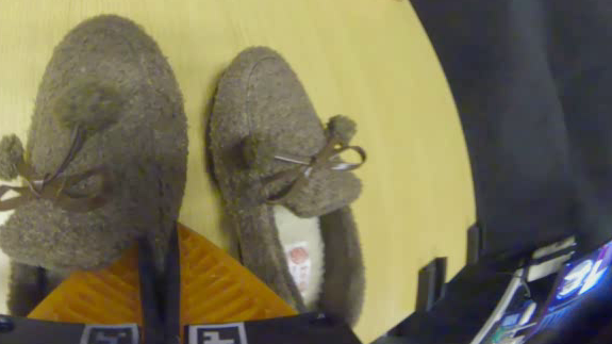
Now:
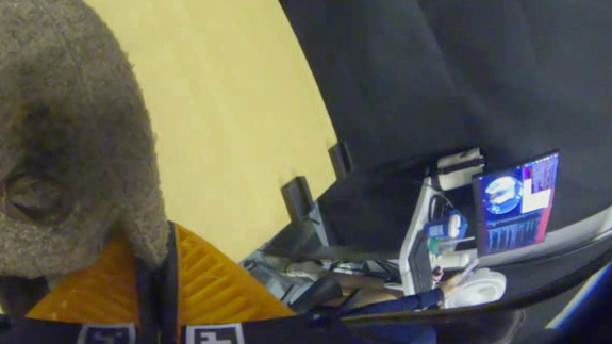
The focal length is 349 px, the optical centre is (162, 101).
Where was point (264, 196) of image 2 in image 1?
[400, 278]
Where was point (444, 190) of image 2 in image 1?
[530, 280]
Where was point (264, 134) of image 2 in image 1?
[416, 196]
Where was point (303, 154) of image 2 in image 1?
[447, 229]
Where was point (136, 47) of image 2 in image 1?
[284, 43]
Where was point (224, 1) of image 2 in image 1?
[380, 23]
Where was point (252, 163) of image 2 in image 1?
[397, 237]
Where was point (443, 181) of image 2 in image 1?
[532, 272]
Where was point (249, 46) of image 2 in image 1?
[407, 81]
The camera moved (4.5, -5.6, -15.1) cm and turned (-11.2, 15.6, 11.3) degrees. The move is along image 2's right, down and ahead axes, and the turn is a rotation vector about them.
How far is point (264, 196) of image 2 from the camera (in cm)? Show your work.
Match in image 1: (400, 278)
Lens distortion: too large to triangulate
Depth ≈ 50.2 cm
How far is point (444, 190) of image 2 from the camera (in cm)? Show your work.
Match in image 1: (530, 280)
Lens distortion: too large to triangulate
Depth ≈ 87.7 cm
